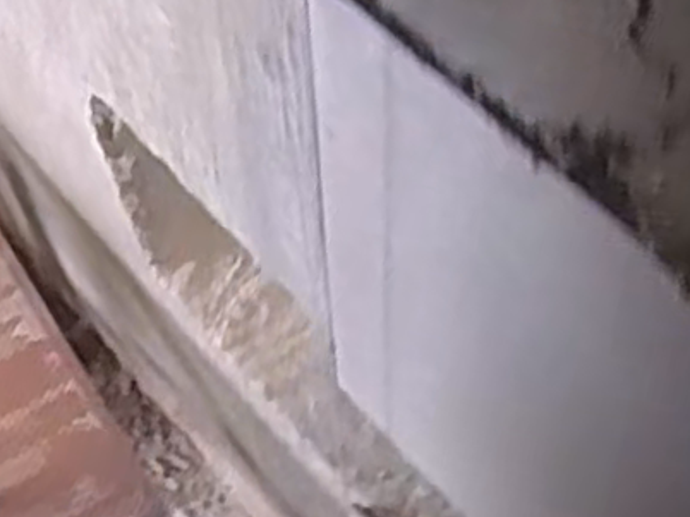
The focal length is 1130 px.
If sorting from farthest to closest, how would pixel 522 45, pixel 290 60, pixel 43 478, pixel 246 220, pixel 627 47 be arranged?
pixel 43 478, pixel 246 220, pixel 290 60, pixel 522 45, pixel 627 47

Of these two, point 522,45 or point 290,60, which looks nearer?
point 522,45

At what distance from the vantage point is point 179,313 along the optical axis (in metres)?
1.311

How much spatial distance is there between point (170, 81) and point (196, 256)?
1.662 feet

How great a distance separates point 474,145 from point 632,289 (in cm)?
7.8

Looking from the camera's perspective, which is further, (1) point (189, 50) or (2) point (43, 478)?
(2) point (43, 478)

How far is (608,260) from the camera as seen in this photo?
41.6 centimetres

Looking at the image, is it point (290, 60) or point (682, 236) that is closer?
point (682, 236)

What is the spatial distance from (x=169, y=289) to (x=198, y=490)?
39.99 inches

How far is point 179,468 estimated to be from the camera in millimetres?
2231

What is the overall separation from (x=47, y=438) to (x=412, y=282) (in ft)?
2.584

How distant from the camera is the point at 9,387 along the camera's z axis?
1302mm

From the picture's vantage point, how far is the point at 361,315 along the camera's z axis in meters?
0.703

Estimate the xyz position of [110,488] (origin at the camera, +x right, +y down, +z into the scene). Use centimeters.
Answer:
(-25.6, 25.0, 124.1)

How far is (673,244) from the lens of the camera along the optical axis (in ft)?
1.235

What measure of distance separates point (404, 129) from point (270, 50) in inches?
4.96

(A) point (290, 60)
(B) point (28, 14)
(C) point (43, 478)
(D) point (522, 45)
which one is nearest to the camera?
(D) point (522, 45)

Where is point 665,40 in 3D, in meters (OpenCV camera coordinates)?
(0.093, -0.063, 0.330)

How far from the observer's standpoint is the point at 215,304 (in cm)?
126.7

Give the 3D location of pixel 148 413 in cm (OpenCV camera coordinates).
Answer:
(-39.0, 30.6, 225.1)

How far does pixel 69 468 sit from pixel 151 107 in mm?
567

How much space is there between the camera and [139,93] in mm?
838

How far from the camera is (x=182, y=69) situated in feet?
2.361
